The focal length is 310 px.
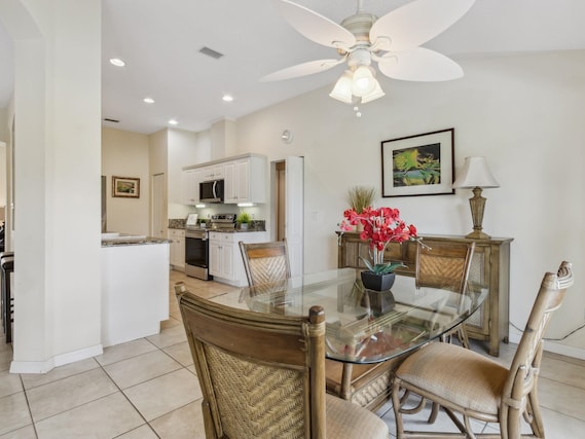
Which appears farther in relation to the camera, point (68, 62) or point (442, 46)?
point (442, 46)

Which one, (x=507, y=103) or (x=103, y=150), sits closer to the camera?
(x=507, y=103)

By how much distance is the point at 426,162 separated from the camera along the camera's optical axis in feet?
11.1

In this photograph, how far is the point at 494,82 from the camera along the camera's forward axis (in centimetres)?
298

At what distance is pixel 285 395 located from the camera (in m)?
0.78

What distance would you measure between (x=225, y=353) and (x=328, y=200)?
363cm

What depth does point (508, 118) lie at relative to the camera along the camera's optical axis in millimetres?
2912

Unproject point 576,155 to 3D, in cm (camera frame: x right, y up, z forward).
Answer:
(236, 53, 263)

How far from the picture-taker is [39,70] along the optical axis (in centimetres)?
224

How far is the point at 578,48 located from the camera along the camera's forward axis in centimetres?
259

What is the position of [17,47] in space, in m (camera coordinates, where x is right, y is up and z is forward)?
(-2.02, 1.26, 2.24)

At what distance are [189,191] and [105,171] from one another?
185cm

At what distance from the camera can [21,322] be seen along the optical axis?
7.35 feet

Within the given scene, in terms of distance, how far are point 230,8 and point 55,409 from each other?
3.20m

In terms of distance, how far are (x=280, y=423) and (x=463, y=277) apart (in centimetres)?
192

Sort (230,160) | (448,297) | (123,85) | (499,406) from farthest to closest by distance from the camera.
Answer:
(230,160) > (123,85) > (448,297) > (499,406)

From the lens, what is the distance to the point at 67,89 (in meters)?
2.37

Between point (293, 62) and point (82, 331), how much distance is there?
340 centimetres

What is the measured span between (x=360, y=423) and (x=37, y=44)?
312cm

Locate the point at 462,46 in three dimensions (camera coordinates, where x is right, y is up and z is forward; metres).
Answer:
(1.60, 1.63, 2.96)

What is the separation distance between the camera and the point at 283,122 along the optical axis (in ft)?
16.2

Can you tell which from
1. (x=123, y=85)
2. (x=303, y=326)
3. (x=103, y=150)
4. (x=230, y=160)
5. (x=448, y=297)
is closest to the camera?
(x=303, y=326)
